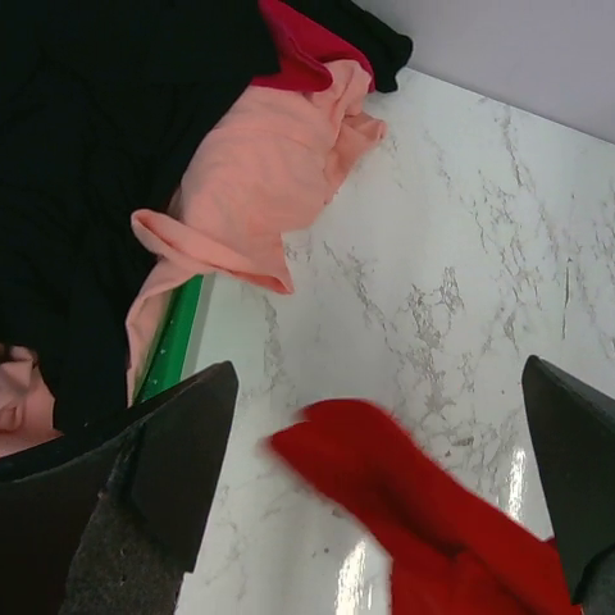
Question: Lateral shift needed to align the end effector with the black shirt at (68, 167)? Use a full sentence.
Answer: Compared with the fingertips, the black shirt at (68, 167) sits off to the side by 24.7 cm to the left.

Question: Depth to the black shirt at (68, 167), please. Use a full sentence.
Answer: The black shirt at (68, 167) appears at a camera distance of 39.4 cm.

